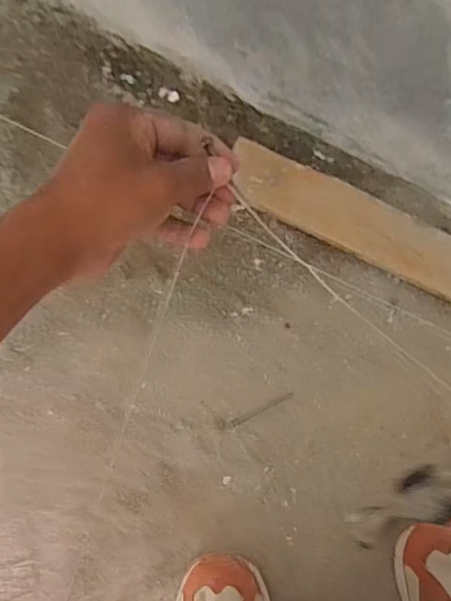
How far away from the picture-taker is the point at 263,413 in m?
0.523

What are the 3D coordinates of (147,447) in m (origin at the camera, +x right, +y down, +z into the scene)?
(-0.086, 0.169, 0.526)

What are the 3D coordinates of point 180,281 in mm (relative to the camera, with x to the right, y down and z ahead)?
(-45, -6, 553)

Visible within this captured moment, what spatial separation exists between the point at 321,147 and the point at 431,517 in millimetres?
393

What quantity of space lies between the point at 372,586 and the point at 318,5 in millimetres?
519

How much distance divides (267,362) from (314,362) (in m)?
0.051

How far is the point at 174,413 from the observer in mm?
532

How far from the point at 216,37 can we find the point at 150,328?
259 mm

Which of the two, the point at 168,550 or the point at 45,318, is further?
the point at 45,318

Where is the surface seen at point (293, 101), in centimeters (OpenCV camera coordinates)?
(6.6, -16.3, 52.0)

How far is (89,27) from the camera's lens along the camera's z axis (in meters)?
0.590

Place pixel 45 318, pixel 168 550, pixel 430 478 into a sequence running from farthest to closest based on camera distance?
pixel 45 318 > pixel 168 550 > pixel 430 478

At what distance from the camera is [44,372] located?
21.62 inches

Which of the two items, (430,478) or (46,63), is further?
(46,63)

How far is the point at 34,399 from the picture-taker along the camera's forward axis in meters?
0.543

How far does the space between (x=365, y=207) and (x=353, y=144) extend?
64 millimetres

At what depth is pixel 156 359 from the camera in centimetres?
54.3

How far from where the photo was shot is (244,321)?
0.542m

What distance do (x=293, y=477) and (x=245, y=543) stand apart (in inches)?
3.63

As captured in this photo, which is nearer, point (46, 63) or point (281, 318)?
point (281, 318)

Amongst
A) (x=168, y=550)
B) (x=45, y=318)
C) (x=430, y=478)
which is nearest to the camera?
(x=430, y=478)

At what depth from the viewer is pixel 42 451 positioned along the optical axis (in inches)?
20.91

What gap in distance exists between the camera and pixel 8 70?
59.8 cm
